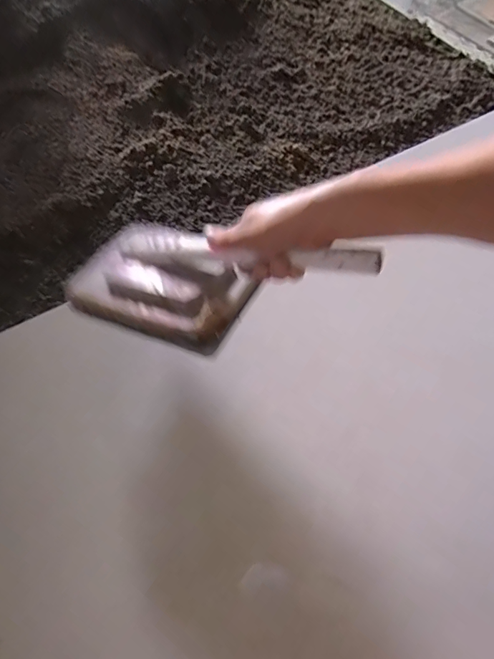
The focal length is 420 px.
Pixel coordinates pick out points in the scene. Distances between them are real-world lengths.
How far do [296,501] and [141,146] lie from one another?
0.717 meters

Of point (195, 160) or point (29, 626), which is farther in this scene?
point (195, 160)

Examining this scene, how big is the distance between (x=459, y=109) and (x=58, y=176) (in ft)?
3.097

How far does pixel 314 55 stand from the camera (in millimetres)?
1085

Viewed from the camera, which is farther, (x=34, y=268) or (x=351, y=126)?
(x=351, y=126)

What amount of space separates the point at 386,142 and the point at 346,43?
38.5 centimetres

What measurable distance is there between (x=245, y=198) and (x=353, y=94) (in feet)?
1.515

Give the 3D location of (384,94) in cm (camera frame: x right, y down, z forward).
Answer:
(33.5, -57.5, 102.2)

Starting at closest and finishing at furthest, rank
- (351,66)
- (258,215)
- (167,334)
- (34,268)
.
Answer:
(258,215) → (167,334) → (34,268) → (351,66)

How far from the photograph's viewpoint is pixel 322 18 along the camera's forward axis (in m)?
1.187

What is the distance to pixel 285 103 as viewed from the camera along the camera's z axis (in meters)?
0.981

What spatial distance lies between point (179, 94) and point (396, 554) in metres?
1.007

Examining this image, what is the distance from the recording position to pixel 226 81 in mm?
982

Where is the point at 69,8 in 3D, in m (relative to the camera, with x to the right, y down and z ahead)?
(-0.414, -0.746, 0.973)

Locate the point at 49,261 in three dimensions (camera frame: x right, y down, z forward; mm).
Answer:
(-332, -114, 702)

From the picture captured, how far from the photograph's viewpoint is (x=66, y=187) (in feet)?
2.594

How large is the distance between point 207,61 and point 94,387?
836 millimetres

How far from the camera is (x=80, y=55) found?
95.8 centimetres

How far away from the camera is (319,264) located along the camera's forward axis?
412 millimetres

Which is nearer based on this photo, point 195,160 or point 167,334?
point 167,334

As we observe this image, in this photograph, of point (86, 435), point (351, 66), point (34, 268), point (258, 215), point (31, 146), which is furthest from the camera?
point (351, 66)

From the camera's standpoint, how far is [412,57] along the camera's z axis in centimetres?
113.1

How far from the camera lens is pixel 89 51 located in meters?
0.964
